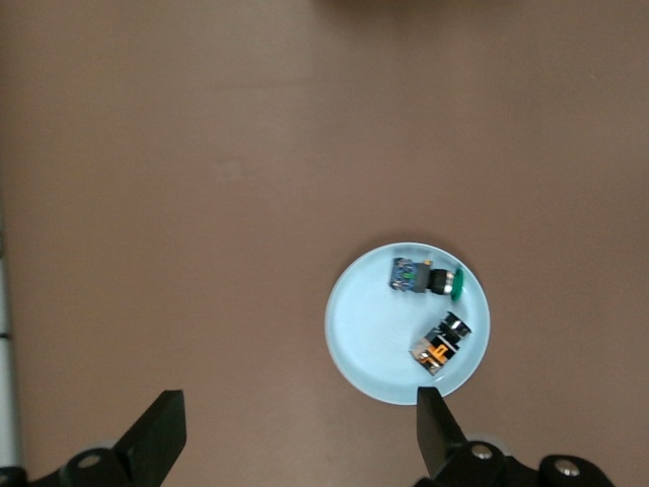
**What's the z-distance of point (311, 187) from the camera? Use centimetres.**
It's about 45.6 cm away.

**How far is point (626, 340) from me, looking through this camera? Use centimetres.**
The depth is 44.7 cm.

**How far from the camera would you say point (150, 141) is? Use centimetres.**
About 46.1 cm from the camera.

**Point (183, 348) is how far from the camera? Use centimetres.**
Roughly 46.5 cm from the viewpoint.

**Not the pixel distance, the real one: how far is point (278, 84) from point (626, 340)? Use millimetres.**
Looks like 497 mm.

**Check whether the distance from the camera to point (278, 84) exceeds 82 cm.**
no

